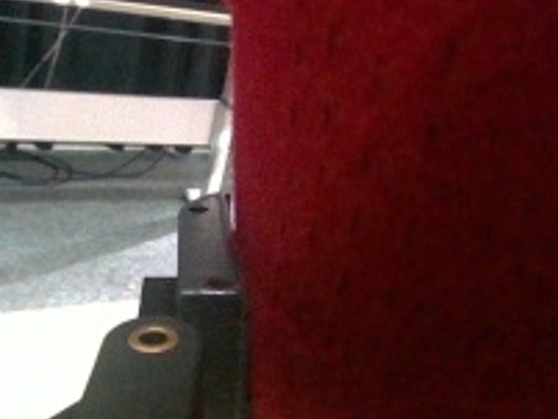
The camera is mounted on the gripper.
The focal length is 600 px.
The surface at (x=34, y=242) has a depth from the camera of 5 feet.
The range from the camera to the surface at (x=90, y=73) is 6 feet.
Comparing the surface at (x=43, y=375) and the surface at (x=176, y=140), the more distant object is the surface at (x=176, y=140).
